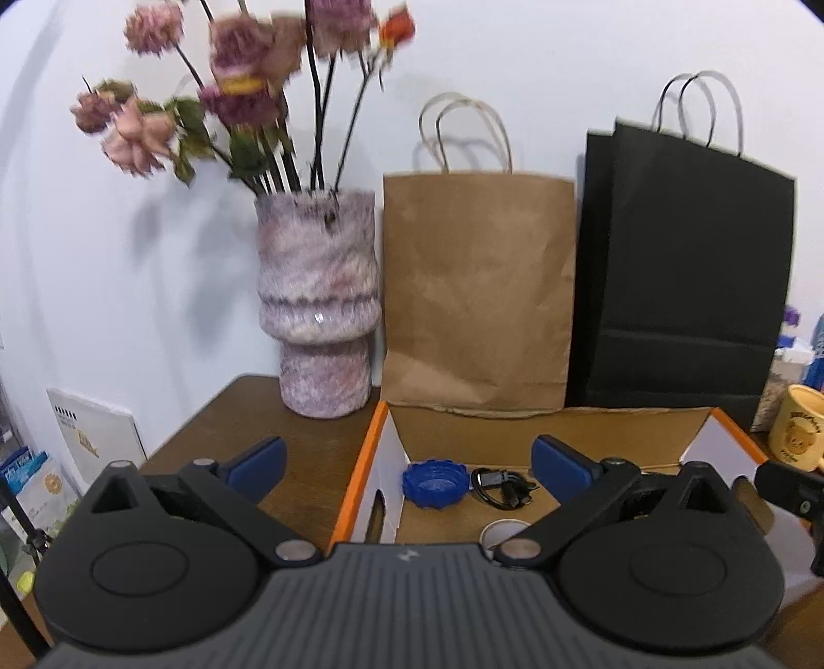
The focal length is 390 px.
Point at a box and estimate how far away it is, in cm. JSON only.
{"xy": [659, 440], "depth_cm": 30.9}
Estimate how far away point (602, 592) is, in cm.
4.4
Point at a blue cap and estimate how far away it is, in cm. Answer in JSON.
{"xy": [433, 484], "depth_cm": 29.3}
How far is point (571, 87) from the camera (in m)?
0.347
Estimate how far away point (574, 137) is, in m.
0.370
